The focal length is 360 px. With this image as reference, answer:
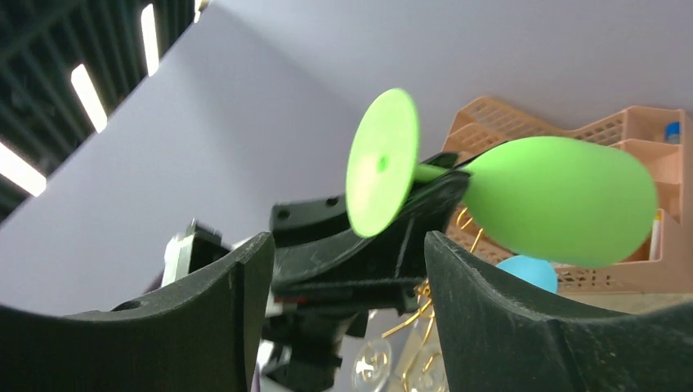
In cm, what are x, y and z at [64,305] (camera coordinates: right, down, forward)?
(-57.6, 20.7, 69.9)

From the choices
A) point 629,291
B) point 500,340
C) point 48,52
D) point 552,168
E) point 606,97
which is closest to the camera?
point 500,340

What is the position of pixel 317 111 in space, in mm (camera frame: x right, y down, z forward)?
(-101, -256, 1006)

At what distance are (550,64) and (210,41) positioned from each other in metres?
0.798

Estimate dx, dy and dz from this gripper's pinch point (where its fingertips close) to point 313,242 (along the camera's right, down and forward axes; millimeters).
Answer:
(-22, 10, 66)

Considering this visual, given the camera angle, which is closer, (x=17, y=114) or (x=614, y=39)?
(x=614, y=39)

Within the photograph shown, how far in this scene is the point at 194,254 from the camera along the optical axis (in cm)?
20.3

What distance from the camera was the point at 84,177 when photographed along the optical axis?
29.61 inches

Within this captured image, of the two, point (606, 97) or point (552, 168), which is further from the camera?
point (606, 97)

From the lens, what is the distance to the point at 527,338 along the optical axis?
0.063m

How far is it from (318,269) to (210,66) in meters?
0.870

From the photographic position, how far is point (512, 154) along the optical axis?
8.05 inches

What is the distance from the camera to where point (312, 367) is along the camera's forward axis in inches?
11.99

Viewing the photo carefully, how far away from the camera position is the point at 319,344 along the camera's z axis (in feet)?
1.013

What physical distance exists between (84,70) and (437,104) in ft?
9.002

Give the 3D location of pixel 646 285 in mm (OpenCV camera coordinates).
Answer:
(428, 122, 510)

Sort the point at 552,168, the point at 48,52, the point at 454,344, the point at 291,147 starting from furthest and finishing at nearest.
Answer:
the point at 48,52, the point at 291,147, the point at 552,168, the point at 454,344

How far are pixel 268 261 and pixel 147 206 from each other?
784mm

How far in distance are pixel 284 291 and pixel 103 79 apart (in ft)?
10.785

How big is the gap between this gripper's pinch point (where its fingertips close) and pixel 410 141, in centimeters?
4.9

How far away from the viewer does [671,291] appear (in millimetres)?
496

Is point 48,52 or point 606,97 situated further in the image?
point 48,52

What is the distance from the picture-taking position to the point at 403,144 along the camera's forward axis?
160 mm

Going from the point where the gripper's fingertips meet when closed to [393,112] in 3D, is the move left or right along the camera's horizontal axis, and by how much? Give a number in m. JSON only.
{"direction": "right", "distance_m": 0.021}

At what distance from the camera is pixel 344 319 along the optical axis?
0.267 meters

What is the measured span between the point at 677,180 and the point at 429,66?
49.0cm

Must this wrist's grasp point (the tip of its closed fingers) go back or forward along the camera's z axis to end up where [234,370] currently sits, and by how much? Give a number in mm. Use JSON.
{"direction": "back", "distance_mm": 52}
